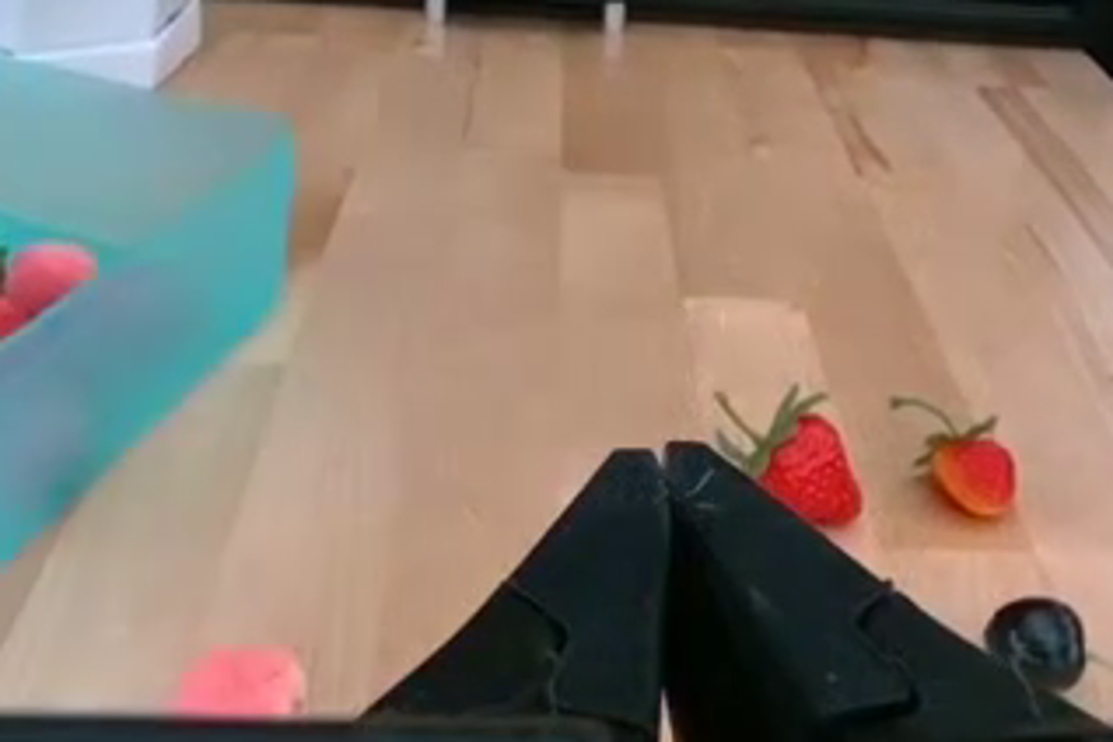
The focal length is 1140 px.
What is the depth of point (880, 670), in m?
0.06
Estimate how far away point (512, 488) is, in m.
0.35
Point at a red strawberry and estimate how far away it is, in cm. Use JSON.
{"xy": [792, 456], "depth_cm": 32.9}
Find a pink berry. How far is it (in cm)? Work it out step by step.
Location: (50, 264)
Edges: (8, 296), (83, 246)
Span in the image = sqrt((83 - 8)^2 + (296 - 246)^2) = 90 px
True span ≈ 3.0 cm
Distance from the camera = focal length * true span / span in the image = 1140 * 3.0 / 90 = 38.0 cm
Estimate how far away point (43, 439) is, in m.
0.31
